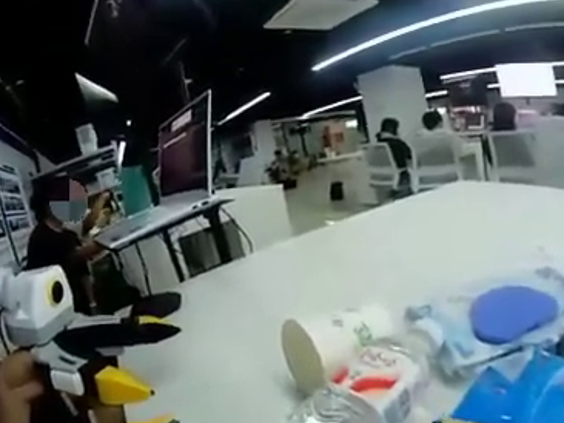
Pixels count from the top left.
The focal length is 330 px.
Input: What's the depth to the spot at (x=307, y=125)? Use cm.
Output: ~534.0 centimeters
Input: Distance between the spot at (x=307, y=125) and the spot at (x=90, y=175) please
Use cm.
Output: ~345.9 centimeters
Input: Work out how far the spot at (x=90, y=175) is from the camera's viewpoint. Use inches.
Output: ~159.2 inches
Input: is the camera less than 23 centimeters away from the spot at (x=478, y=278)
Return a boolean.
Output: False
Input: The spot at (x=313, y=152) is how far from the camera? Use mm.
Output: ~5385 millimeters
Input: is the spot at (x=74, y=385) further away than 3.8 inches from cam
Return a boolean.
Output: True
